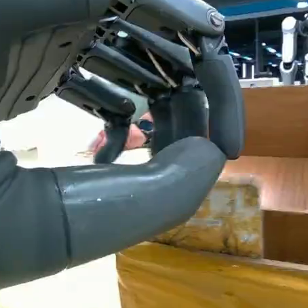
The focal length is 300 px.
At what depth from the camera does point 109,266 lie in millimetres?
256

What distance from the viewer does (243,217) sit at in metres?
0.117

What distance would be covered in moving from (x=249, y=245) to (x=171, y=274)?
40mm

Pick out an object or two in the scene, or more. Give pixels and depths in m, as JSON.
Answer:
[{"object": "card", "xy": [223, 218], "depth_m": 0.120}]

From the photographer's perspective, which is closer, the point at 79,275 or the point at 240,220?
the point at 240,220

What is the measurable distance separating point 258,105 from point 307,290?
0.176 metres

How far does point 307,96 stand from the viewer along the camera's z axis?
0.763 feet

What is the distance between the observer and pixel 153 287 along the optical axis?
0.144 meters

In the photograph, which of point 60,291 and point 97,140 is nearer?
point 60,291

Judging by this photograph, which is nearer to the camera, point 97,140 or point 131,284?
point 131,284

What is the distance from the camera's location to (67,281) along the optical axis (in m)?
0.243

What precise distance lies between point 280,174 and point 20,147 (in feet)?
2.533

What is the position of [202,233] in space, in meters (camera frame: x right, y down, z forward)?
(0.021, 0.035, 0.127)

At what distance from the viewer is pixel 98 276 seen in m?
0.244

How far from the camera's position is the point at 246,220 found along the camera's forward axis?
4.60 inches

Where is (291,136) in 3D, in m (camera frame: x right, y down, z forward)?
(0.123, -0.016, 0.247)

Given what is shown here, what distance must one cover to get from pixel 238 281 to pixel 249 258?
0.43 inches

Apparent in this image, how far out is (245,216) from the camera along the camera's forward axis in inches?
4.57
